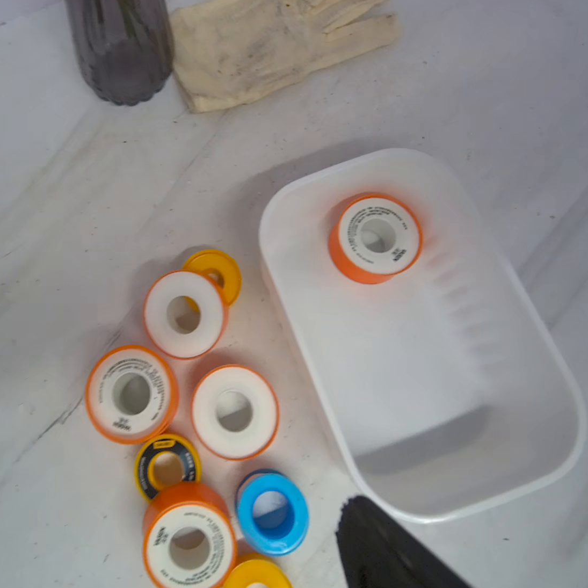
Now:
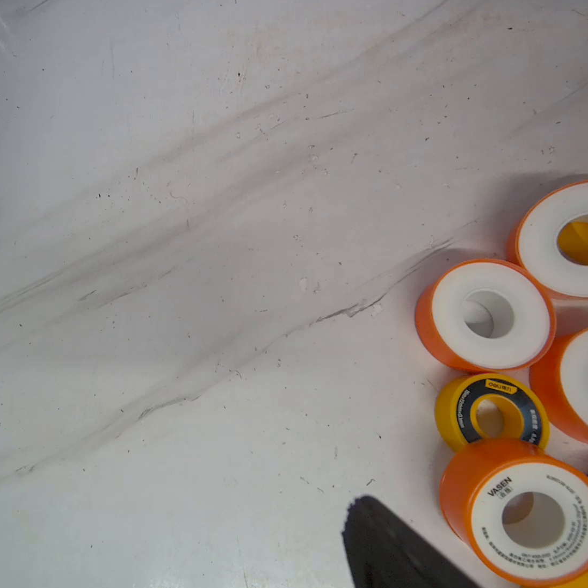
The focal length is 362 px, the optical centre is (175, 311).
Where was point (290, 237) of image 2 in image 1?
[1, 372]
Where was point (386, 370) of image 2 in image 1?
[97, 458]
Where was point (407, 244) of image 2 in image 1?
[90, 345]
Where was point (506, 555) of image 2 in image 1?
[184, 581]
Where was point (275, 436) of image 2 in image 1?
[26, 554]
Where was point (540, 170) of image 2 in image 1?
[168, 251]
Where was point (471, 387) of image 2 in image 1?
[145, 453]
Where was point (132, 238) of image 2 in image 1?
out of view
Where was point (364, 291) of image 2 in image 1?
[67, 398]
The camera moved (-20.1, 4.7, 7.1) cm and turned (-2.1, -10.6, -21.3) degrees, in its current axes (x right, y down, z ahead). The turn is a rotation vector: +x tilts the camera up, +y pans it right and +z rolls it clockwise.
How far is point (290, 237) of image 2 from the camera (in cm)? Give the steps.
In image 1: (1, 372)
Lens distortion: small
Corrected for the turn = (1, 372) rotated by (2.1, 10.6, 21.3) degrees = (70, 304)
Shift in x = 70 − 290 = -220 px
Pixels from centre = 70 − 175 = -105 px
Depth = (focal length × move right − pixels from centre × move ahead) ÷ shift = (362 × (-20.1) − (-105) × 7.1) ÷ (-220) = (-7276.2 − (-745.5)) ÷ (-220) = -6530.7 ÷ (-220) = 29.7 cm
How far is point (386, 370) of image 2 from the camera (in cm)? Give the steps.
In image 1: (97, 458)
Lens distortion: small, but non-square pixels can throw off triangulation
Depth by eye ≈ 26.4 cm
